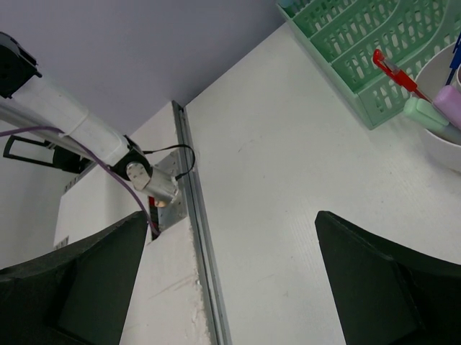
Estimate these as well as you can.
Distance from the claw tips to the red pen at (382, 61) is estimated at 10 in.
